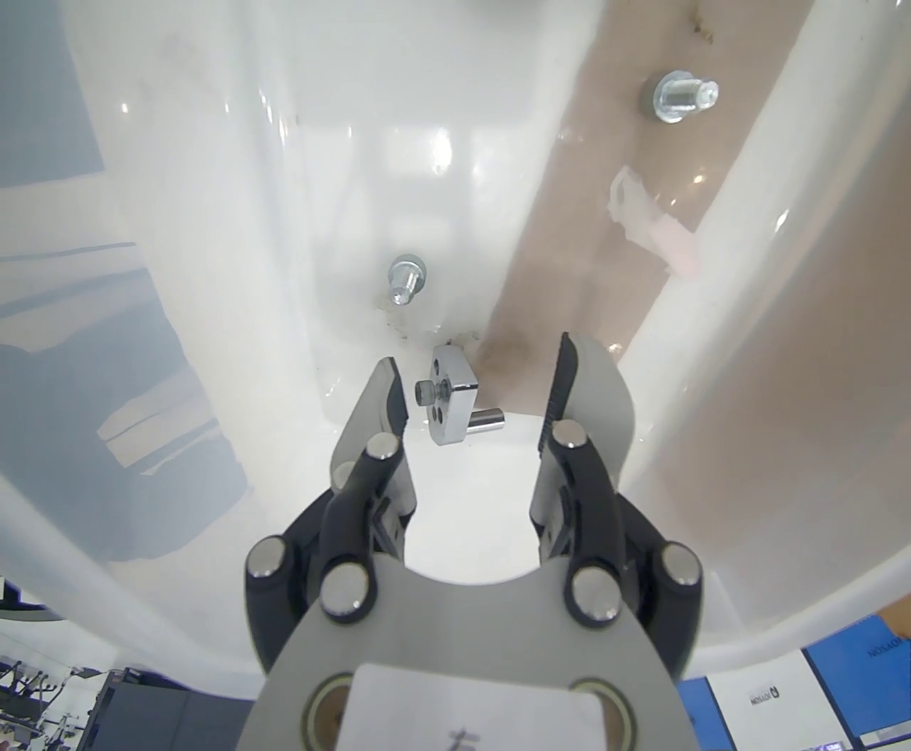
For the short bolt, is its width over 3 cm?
nope

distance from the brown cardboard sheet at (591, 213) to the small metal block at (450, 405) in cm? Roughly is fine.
8 cm

